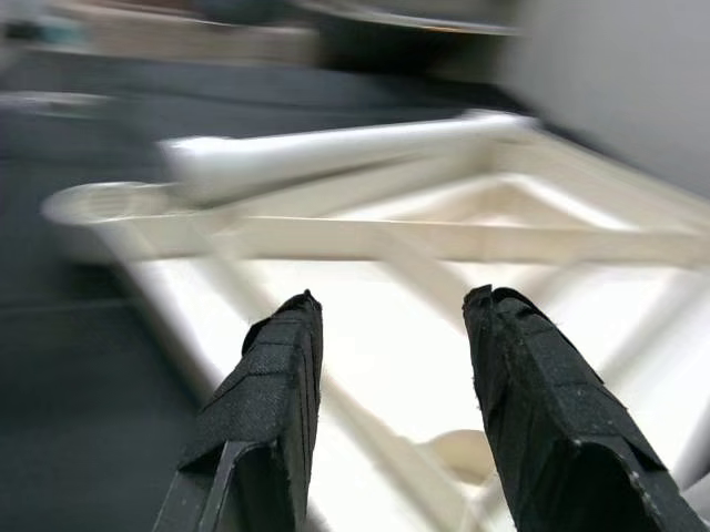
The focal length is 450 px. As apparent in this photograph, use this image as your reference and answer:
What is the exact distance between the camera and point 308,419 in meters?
0.077

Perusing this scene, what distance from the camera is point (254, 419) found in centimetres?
6.2

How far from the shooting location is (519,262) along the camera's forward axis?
0.314 m

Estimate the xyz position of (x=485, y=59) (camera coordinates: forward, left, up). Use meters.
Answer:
(0.894, -0.256, 0.387)

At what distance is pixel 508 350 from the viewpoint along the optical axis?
0.077 m

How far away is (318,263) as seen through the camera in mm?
289

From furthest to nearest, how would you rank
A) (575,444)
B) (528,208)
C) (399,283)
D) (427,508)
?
(528,208) > (399,283) > (427,508) > (575,444)

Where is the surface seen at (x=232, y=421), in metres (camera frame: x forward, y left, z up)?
(0.062, 0.017, -0.023)

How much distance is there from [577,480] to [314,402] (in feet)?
0.143

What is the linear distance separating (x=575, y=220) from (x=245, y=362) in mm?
373

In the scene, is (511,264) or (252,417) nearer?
(252,417)

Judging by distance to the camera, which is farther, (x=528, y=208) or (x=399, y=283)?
(x=528, y=208)

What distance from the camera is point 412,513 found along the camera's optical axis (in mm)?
152

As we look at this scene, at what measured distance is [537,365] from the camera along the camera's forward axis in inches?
2.74

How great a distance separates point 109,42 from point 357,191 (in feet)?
2.782

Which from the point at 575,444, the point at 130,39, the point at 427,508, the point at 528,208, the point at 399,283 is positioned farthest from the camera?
the point at 130,39

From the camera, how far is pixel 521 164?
453 millimetres

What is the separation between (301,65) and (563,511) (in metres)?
0.880

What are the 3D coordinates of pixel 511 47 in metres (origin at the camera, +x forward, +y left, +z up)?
(0.844, -0.291, 0.388)

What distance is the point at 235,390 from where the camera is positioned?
0.220 ft

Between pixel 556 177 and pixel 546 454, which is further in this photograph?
pixel 556 177

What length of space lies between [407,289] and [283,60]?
718mm

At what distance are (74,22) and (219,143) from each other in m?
0.855
